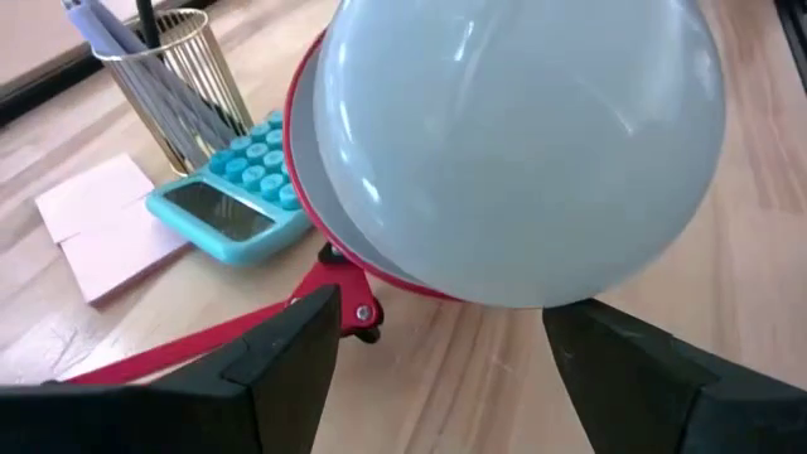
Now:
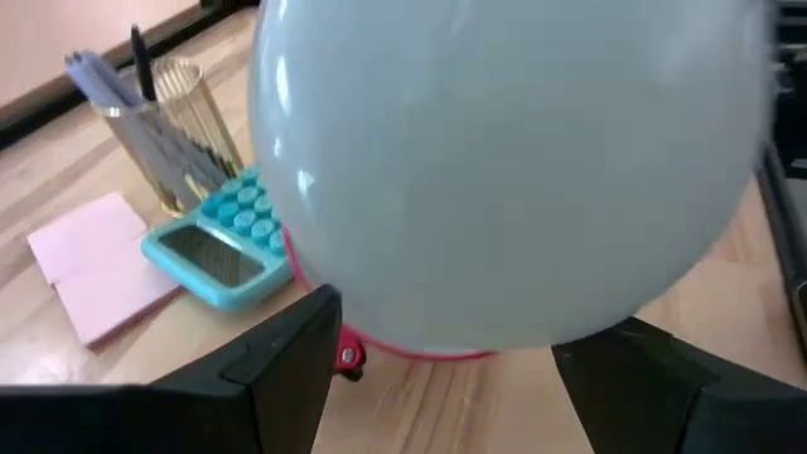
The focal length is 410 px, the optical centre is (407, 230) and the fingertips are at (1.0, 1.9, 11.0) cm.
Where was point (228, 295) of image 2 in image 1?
[236, 250]
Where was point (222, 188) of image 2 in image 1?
[231, 145]
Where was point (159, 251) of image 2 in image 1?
[166, 208]
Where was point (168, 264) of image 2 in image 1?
[176, 221]
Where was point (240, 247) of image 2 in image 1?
[249, 202]
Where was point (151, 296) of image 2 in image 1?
[159, 254]
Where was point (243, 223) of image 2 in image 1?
[252, 178]
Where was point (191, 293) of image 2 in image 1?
[199, 249]
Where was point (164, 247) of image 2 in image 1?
[171, 205]
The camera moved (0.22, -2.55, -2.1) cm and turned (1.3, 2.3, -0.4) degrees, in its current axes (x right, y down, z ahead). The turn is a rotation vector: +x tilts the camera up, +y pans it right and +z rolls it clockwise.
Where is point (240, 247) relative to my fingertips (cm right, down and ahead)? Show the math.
Match in image 1: (249, 202)
Lens distortion: small
With the camera's turn undone = (249, 202) rotated by (-1.3, -2.3, 0.4) degrees = (230, 210)
Parallax in y = 210 - 247 = -37 px
Pixels from centre = 210 - 230 = -20 px
Depth = (focal length · move down - pixels from centre · move ahead) / parallax = (410 · (-2.55) - (-20) · (-2.1)) / (-37) = (-1045.5 - 42) / (-37) = -1087.5 / (-37) = 29.4 cm
Right of the camera = (x - centre x) · depth / focal length = (240 - 407) · 29.4 / 410 = -12.0 cm
Down from the camera = (y - centre y) · depth / focal length = (247 - 230) · 29.4 / 410 = 1.2 cm
Offset = (right, down, depth) - fingertips = (-12.0, 1.2, 29.4) - (1.0, 1.9, 11.0) = (-13.0, -0.7, 18.4) cm
If I closed now, would that point be between the fingertips? no
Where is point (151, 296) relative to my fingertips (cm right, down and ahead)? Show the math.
Match in image 1: (159, 254)
Lens distortion: small
With the camera's turn undone = (159, 254) rotated by (-1.3, -2.3, 0.4) degrees = (135, 262)
Parallax in y = 262 - 296 = -34 px
Pixels from centre = 262 - 230 = 32 px
Depth = (focal length · move down - pixels from centre · move ahead) / parallax = (410 · (-2.55) - 32 · (-2.1)) / (-34) = (-1045.5 - (-67.2)) / (-34) = -978.3 / (-34) = 28.8 cm
Right of the camera ≈ -18.1 cm
Down from the camera ≈ 4.7 cm
Offset = (right, down, depth) - fingertips = (-18.1, 4.7, 28.8) - (1.0, 1.9, 11.0) = (-19.1, 2.8, 17.8) cm
If I closed now, would that point be between the fingertips? no
